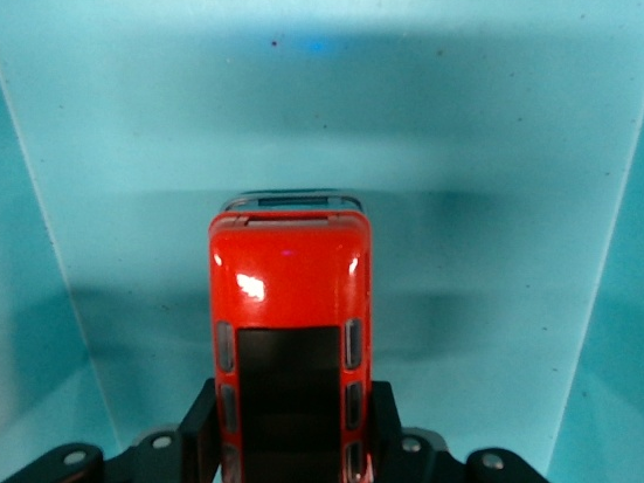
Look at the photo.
Prompt: Depth-wise, point (15, 394) or the bus near (290, 344): which comes first?
Response: bus near (290, 344)

Prompt: distance from camera to point (496, 75) in meters?
Response: 0.148

Prompt: How far back from the lens is point (559, 406) in meters?
Response: 0.211

Prompt: The bus near (290, 344) is how far from the blue box near (94, 135) in meters?
Response: 0.102

Prompt: What is the Euclidean distance between point (15, 394) and point (139, 115) in meters?
Response: 0.106

Prompt: distance from camera to the blue box near (94, 135) in meters?
Response: 0.158

Prompt: From where this photo was taken, how far away is point (375, 220) in meters?
Response: 0.171

Prompt: Say the depth of point (556, 373). Answer in meters.
Response: 0.202

